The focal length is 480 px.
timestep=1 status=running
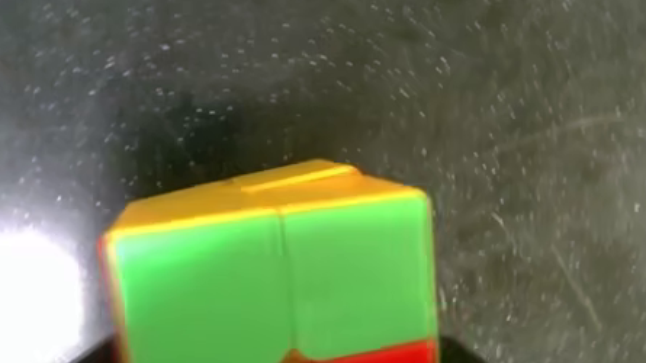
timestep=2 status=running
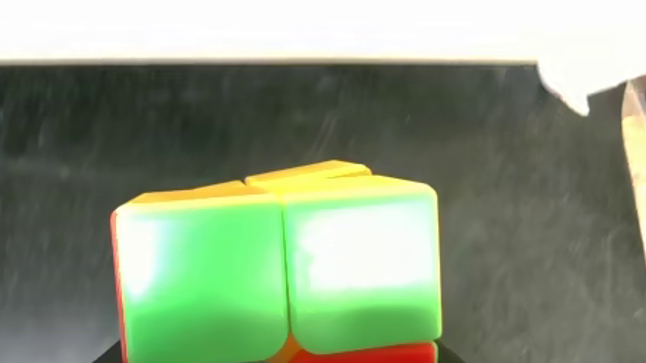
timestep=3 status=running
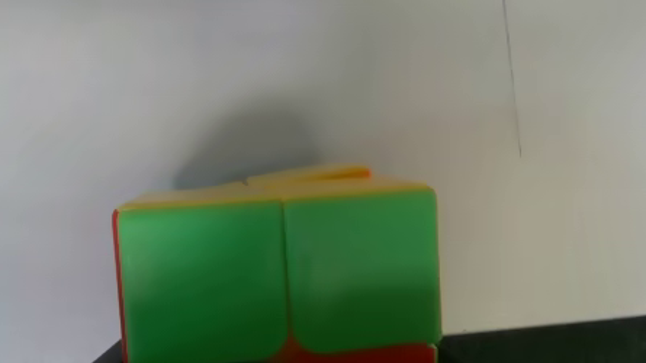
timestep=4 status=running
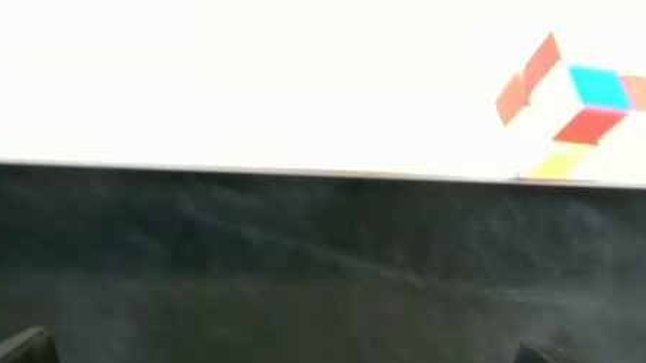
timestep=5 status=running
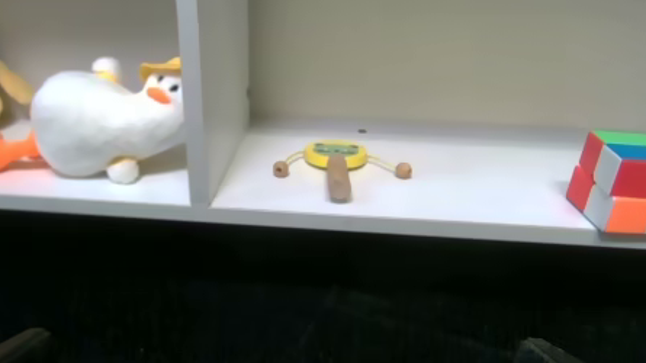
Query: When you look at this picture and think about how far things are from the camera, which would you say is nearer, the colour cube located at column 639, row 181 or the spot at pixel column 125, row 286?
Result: the colour cube located at column 639, row 181
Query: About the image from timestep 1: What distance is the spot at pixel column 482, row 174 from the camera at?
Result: 13.6 centimetres
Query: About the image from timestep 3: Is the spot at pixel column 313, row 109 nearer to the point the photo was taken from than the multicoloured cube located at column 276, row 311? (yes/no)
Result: no
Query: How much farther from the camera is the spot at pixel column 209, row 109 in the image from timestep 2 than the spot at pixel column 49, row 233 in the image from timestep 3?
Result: 13.5 centimetres
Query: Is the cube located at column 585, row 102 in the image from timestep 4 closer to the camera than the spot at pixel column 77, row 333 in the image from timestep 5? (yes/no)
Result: yes
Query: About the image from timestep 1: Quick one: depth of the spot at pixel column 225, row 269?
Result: 6.7 centimetres
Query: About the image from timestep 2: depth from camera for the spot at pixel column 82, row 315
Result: 21.6 centimetres
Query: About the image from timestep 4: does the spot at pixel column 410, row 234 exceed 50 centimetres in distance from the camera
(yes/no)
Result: no
